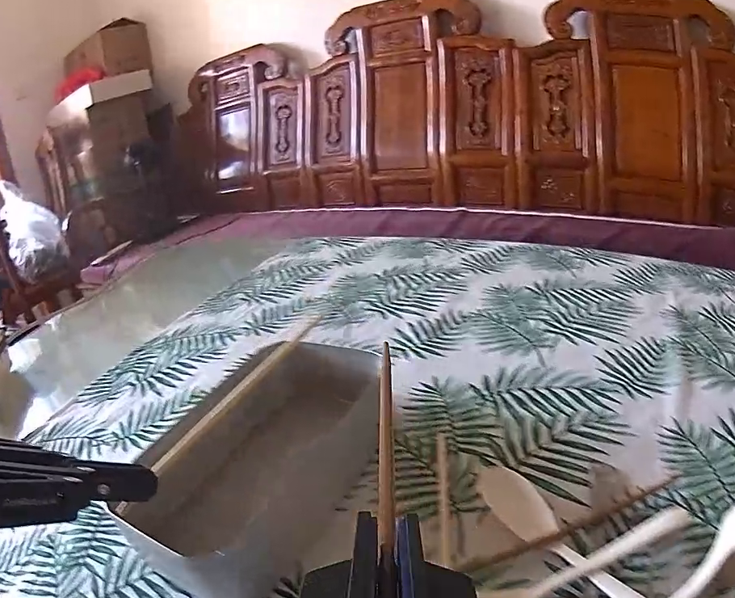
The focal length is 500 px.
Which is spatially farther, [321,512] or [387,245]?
[387,245]

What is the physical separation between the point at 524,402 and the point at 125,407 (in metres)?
0.393

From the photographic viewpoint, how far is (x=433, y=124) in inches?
54.96

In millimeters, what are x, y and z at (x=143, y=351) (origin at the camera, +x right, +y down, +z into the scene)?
(-287, 56, 592)

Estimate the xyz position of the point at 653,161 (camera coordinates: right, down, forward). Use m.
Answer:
(0.708, -0.388, 1.090)

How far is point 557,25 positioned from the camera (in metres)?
1.141

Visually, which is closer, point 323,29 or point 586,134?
point 586,134

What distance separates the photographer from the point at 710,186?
1.016 m

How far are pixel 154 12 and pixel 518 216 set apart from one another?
1.858 m

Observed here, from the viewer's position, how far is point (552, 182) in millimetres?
1247

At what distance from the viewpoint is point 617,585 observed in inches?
7.90

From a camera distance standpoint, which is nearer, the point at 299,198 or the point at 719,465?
the point at 719,465

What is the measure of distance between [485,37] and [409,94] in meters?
0.291

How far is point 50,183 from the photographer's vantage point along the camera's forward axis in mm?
1800

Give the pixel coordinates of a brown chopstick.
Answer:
(384, 444)

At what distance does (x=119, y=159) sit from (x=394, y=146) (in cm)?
115.8

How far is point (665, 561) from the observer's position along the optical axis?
216 mm

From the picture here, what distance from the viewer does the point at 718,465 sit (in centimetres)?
26.9
